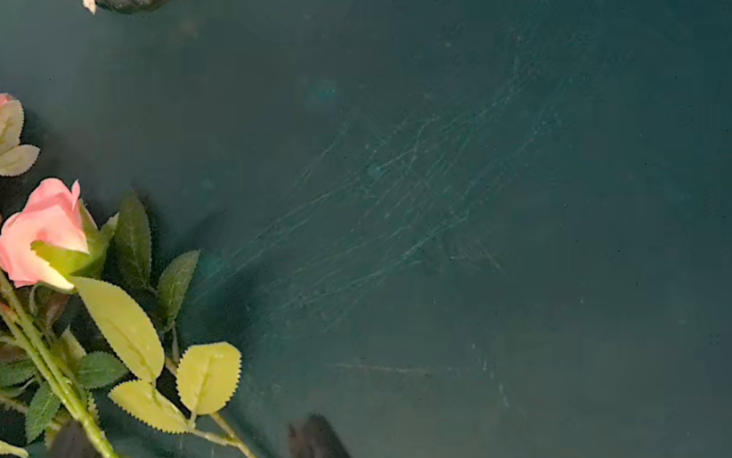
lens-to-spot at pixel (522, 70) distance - 36.2 centimeters
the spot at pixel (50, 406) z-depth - 32.2 centimeters
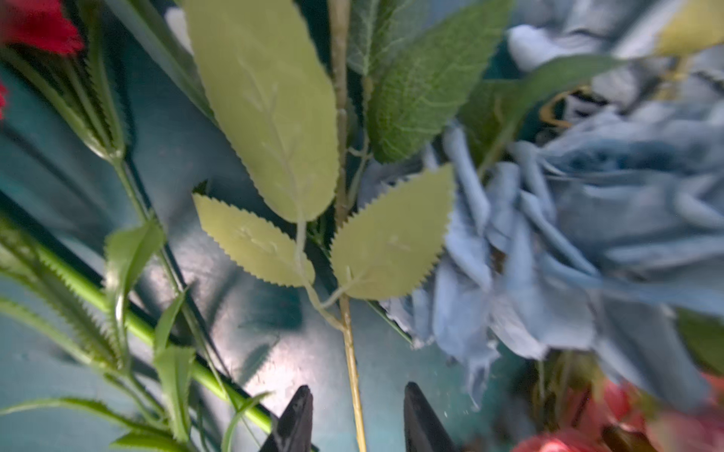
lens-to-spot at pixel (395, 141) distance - 7.7 centimeters
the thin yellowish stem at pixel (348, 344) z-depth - 11.7 centimeters
